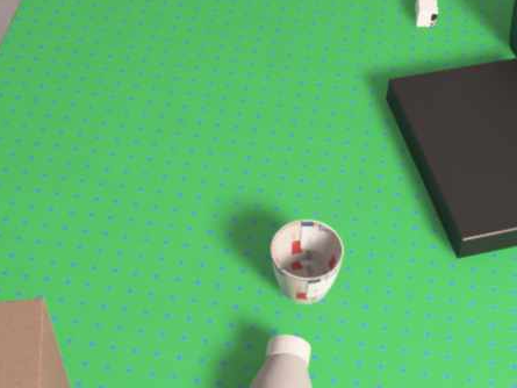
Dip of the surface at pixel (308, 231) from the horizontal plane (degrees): 83 deg
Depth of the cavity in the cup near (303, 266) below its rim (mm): 42mm
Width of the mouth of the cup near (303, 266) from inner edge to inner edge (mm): 50mm
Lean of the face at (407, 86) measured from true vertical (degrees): 90 deg
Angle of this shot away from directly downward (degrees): 38 deg
